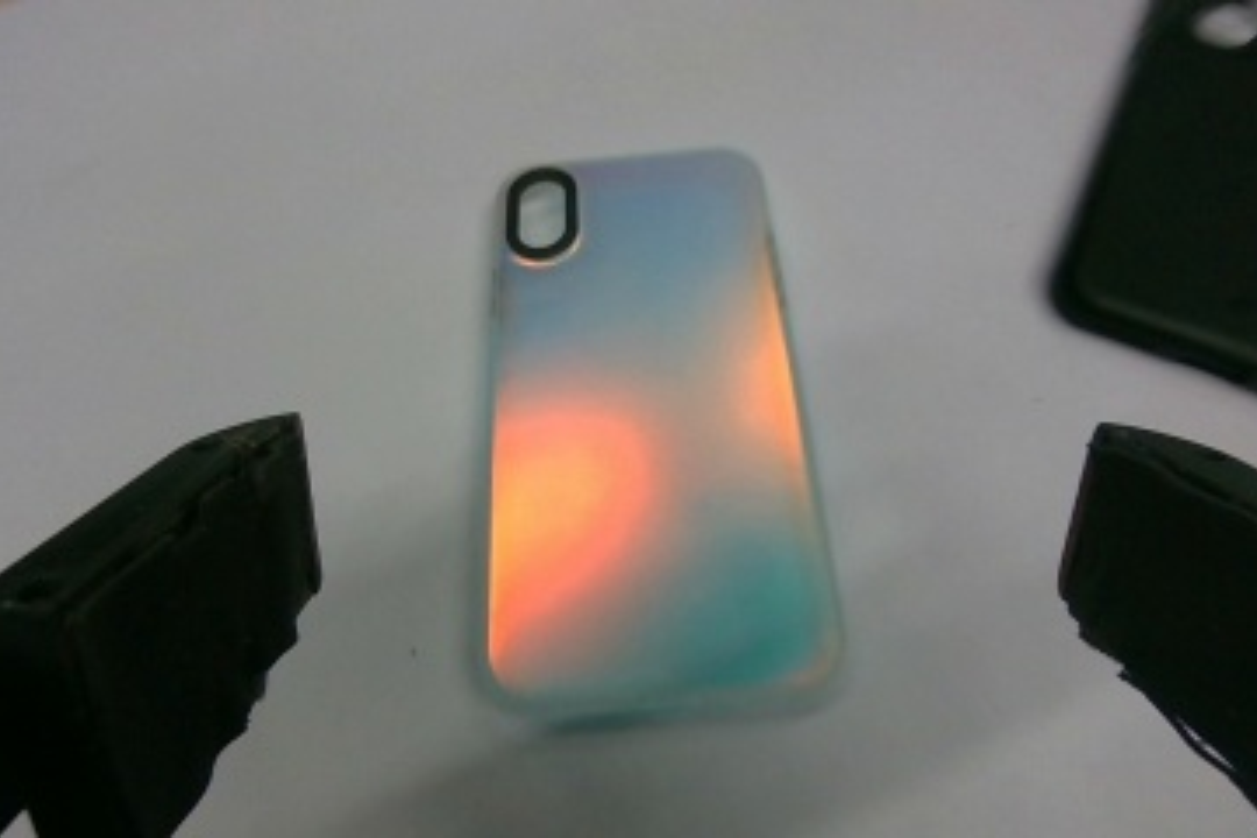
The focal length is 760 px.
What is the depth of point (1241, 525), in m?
0.07
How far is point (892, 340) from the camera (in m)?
0.19
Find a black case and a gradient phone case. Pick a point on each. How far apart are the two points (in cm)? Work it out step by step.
Black case: pixel (1206, 270), depth ≈ 18.3 cm
Gradient phone case: pixel (661, 602), depth ≈ 16.6 cm
Difference across the image ≈ 15.4 cm
Depth difference = 18.3 - 16.6 = 1.7 cm
Total distance = √(difference across the image² + depth difference²) = √(15.4² + 1.7²) = 15.5 cm
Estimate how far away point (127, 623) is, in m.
0.06
